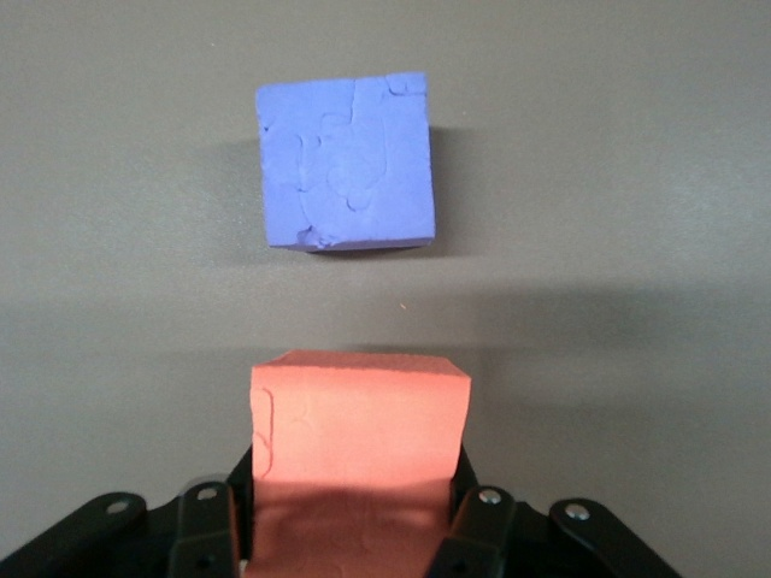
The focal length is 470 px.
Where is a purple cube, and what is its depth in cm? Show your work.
Location: (346, 160)
Endpoints: (262, 169), (430, 158)
Span in the image = √((430 − 262)² + (169 − 158)²) = 168 px
Real span ≈ 6.1 cm
Depth = focal length × real span ÷ span in the image = 470 × 6.1 ÷ 168 = 17.1 cm
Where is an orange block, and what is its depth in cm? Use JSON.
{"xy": [358, 452], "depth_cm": 13.7}
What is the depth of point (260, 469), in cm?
13.1
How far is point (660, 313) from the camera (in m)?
0.221
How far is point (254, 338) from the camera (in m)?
0.233
